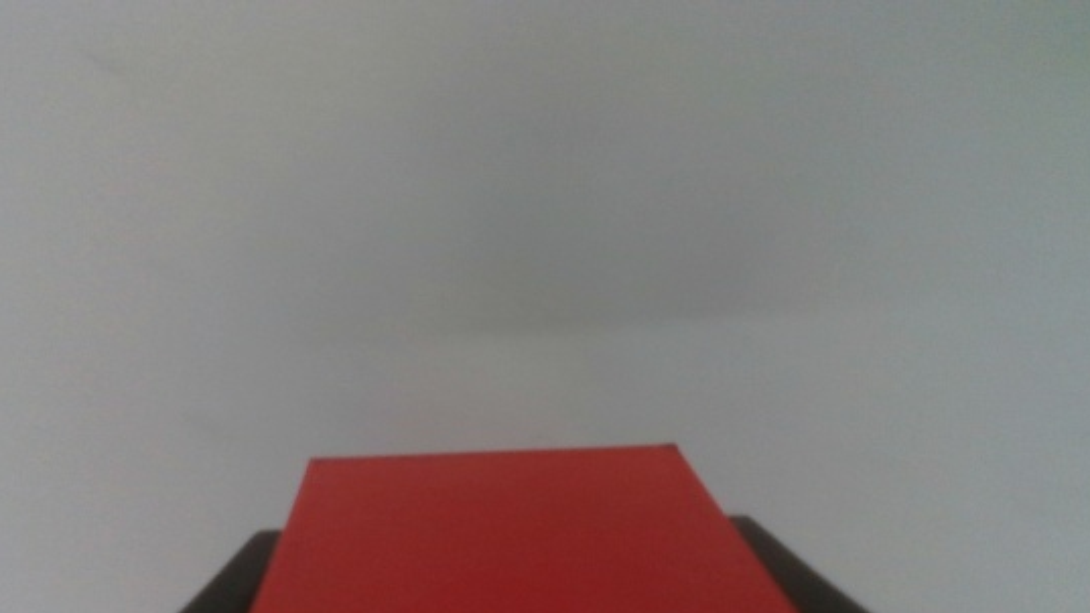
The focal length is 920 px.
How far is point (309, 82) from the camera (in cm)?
16.5
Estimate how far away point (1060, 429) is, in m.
0.19
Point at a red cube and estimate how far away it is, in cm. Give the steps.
Pixel: (508, 589)
Edges: (260, 588), (778, 588)
Size in pixels = 778 - 260 = 518 px
Real size: about 5.4 cm
Depth = focal length * real size / size in pixels = 920 * 5.4 / 518 = 9.6 cm
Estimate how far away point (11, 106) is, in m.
0.16
